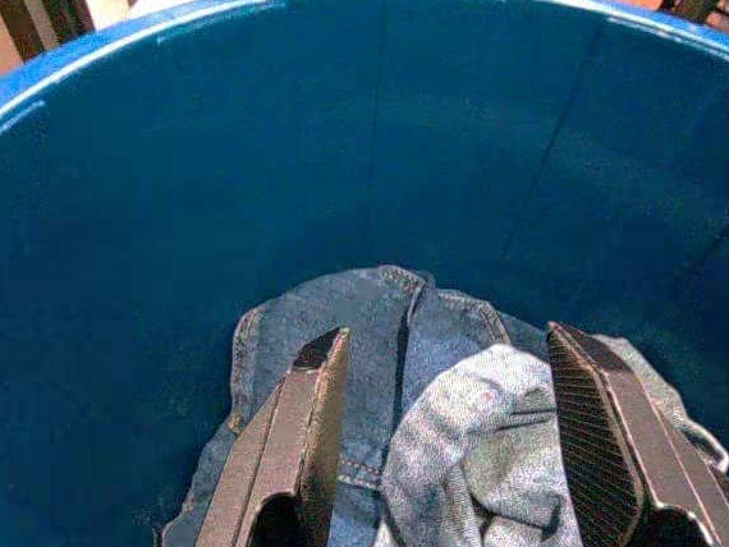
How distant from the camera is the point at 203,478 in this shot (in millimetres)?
247

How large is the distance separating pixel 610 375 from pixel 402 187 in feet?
0.66

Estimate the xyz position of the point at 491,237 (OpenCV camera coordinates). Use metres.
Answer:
(0.072, -0.021, 0.295)

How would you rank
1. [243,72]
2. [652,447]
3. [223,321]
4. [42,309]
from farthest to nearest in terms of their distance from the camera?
[223,321] > [243,72] > [42,309] > [652,447]

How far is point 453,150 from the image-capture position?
0.26 m

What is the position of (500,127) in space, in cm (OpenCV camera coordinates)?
(6.5, -7.0, 24.7)

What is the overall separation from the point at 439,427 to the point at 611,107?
0.527ft

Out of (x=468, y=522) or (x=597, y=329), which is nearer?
(x=468, y=522)

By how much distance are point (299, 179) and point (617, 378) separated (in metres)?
0.19

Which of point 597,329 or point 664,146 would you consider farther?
point 597,329

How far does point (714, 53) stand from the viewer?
0.20 metres

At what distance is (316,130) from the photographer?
230 mm

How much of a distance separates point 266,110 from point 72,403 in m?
0.13

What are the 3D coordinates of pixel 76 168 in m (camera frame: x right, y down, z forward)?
(-0.084, -0.031, 0.155)

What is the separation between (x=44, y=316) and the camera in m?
0.15

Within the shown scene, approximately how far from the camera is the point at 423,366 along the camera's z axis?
0.26 metres

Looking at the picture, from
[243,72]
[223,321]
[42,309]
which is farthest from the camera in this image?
[223,321]

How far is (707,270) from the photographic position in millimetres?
242

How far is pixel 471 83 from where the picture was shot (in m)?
0.23

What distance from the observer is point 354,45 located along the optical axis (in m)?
0.21

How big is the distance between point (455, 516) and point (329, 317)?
0.12m

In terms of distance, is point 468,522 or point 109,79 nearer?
point 109,79

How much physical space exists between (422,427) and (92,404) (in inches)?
5.04
